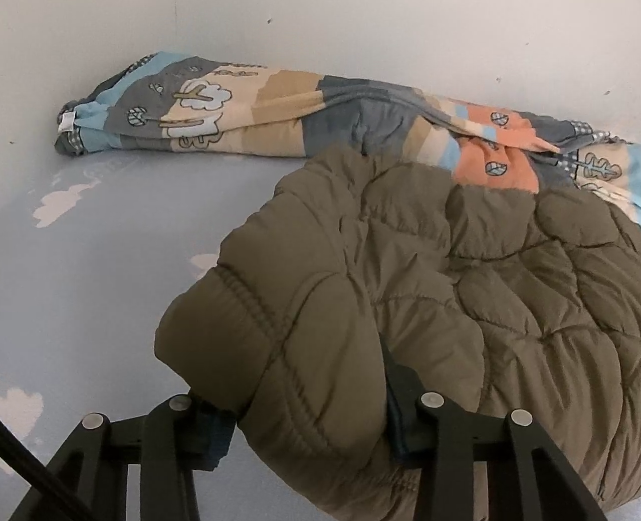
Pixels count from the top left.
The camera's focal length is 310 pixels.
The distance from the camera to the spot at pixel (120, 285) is 0.297 m.
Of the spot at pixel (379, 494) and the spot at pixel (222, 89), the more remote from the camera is the spot at pixel (222, 89).
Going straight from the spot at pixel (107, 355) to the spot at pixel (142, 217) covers 0.229 m.
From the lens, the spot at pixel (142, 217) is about 0.392 m away.
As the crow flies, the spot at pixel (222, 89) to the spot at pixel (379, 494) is 0.684 m.
